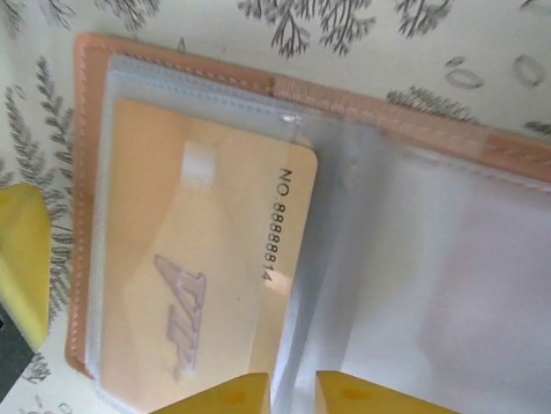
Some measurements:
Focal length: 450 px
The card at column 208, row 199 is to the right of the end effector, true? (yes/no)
no
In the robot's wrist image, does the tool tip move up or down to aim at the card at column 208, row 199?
up
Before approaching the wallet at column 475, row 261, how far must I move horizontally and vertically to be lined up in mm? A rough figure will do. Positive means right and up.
[35, 28]
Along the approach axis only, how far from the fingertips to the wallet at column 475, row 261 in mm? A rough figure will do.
6
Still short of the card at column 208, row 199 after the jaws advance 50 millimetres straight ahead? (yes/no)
no
